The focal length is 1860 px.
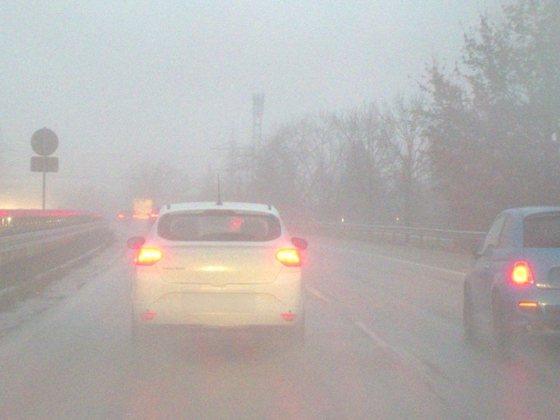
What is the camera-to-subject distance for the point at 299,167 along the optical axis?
17.1 meters

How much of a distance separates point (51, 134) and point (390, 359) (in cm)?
3331

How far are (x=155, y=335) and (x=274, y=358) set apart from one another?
1112 millimetres

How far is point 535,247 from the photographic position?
18.1 meters

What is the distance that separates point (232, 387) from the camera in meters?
17.0

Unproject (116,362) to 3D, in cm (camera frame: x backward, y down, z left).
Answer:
(-1697, 139, 149)

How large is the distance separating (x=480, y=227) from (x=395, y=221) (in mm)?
830

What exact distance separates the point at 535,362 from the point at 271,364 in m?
2.66

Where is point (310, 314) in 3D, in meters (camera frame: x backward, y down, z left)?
(-17.14, 0.95, -0.28)

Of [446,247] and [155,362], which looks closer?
[155,362]

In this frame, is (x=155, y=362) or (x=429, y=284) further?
(x=429, y=284)

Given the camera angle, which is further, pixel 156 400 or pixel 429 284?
pixel 429 284

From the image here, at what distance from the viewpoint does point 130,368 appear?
1692cm

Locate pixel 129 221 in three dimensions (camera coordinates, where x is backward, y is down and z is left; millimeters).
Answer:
(-17043, 102, 1379)

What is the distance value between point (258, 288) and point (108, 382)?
5.34 ft

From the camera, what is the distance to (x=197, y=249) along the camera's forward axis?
1714 centimetres

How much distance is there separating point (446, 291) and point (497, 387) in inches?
41.1

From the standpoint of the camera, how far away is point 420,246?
713 inches

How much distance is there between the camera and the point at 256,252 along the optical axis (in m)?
17.1

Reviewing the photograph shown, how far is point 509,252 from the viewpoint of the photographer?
18059mm

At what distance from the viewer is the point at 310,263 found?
17.2 m
